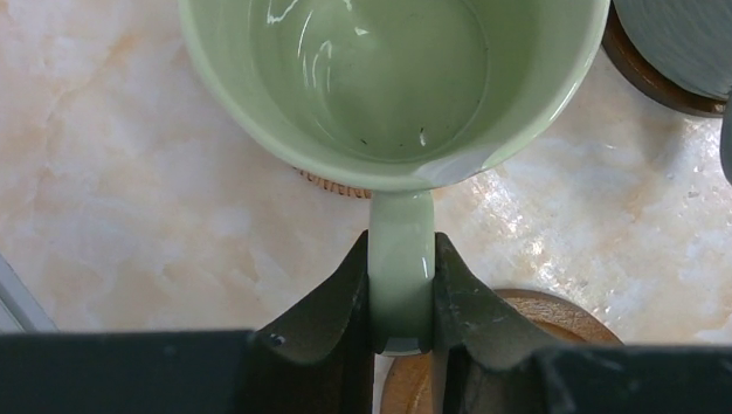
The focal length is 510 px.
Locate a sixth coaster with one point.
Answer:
(327, 184)

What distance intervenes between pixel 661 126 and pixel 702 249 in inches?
2.10

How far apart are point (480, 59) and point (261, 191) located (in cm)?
10.5

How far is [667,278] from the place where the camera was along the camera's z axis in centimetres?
20.0

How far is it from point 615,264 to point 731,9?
10.7 centimetres

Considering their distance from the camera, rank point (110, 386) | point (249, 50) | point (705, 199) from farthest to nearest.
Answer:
point (705, 199) → point (249, 50) → point (110, 386)

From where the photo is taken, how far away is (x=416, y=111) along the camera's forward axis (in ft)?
0.545

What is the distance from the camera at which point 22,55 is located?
0.713 feet

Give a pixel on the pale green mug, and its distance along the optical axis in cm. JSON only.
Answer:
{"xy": [392, 28], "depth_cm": 16.6}

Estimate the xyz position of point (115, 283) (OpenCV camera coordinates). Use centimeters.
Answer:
(-10.5, 3.2, 22.2)

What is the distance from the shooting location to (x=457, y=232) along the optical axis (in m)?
0.207

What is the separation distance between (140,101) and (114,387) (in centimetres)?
20.5

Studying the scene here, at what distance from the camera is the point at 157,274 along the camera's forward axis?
0.220 m

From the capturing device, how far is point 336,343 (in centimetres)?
7.3

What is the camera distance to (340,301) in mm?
95

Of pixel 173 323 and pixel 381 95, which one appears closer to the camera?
pixel 381 95

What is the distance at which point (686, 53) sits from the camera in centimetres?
15.8

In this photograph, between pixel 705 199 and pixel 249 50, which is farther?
pixel 705 199

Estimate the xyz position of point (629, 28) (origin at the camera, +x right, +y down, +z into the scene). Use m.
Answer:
(0.098, -0.066, 0.176)
